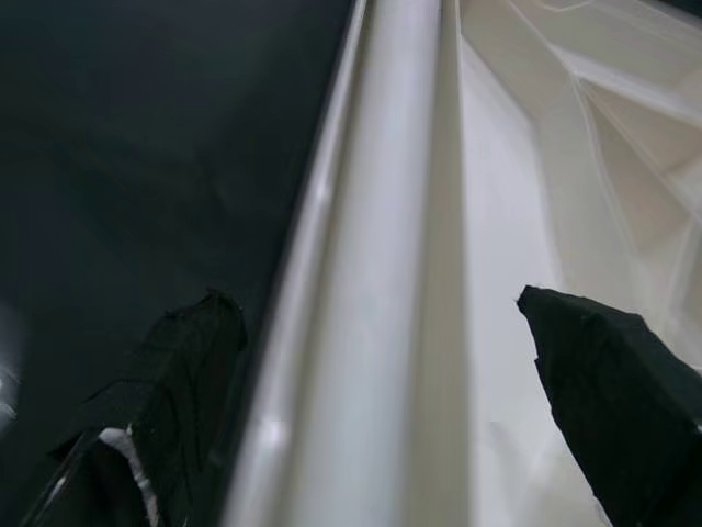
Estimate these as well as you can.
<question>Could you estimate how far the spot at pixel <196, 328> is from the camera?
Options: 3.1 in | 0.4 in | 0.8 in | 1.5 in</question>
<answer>3.1 in</answer>
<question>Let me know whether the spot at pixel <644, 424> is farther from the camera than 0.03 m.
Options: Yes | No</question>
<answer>Yes</answer>
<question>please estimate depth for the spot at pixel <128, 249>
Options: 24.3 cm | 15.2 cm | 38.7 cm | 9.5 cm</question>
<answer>15.2 cm</answer>
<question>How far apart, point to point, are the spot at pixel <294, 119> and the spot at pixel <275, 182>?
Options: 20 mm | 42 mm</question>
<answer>42 mm</answer>
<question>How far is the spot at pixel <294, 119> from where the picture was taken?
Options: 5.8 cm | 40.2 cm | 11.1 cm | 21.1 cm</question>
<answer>21.1 cm</answer>
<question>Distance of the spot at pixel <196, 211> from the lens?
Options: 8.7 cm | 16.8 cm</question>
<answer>16.8 cm</answer>
